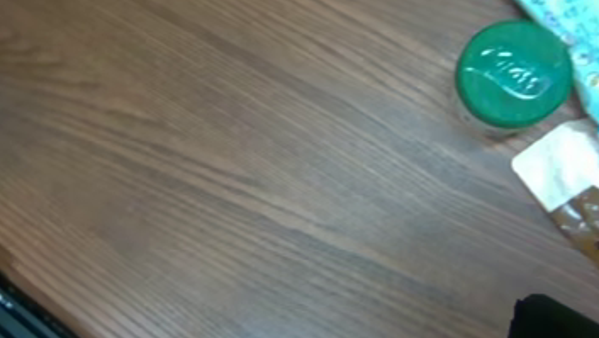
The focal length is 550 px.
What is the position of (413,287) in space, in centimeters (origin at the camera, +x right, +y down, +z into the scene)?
(8.4, 8.8, 43.1)

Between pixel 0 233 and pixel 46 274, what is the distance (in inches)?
2.56

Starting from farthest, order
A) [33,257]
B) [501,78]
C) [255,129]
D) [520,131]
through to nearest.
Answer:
[33,257]
[255,129]
[520,131]
[501,78]

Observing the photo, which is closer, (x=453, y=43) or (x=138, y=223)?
(x=453, y=43)

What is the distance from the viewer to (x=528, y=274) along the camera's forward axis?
41.5 cm

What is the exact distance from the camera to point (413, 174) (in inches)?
17.05

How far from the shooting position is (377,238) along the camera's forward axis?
43.8 centimetres

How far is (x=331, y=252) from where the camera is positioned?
0.445 m

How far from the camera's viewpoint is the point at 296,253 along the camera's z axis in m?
0.450

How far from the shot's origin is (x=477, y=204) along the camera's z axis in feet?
1.388

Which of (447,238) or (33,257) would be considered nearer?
(447,238)

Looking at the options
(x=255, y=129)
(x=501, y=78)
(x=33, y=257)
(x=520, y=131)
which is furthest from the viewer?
(x=33, y=257)

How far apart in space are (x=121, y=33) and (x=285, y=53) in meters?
0.160

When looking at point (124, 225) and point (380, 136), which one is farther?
point (124, 225)

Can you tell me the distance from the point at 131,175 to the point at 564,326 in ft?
1.444

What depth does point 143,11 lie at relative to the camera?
19.18 inches

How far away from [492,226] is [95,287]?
335 mm

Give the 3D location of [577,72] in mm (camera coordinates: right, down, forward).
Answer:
(190, -67, 390)

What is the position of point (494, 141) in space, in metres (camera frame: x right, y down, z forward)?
(0.144, -0.021, 0.422)

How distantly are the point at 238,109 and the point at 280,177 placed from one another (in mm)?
68

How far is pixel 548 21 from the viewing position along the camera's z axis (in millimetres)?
395

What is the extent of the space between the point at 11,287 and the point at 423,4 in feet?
1.443

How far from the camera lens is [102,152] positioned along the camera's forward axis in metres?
0.491
